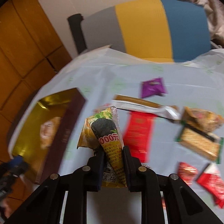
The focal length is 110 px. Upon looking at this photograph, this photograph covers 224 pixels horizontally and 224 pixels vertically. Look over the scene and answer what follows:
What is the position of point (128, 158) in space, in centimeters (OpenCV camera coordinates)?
(1.5, 4.1, 8.6)

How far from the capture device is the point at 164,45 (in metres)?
0.638

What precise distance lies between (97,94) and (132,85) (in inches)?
4.25

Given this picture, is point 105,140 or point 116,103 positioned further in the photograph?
point 116,103

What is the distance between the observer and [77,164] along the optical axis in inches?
7.79

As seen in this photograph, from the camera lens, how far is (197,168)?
0.394 feet

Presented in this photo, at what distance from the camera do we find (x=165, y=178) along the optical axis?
0.061m

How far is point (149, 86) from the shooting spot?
24.1 cm

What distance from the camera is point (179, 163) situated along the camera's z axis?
141mm

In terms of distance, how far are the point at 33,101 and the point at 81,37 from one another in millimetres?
819

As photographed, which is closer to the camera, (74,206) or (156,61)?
(74,206)

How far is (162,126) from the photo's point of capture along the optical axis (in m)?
0.195

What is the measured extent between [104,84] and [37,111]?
328 mm

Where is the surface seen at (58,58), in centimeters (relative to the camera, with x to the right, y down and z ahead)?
(-69.5, -70.7, 113.8)

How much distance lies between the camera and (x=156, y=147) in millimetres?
174

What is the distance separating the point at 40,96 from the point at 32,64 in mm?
629
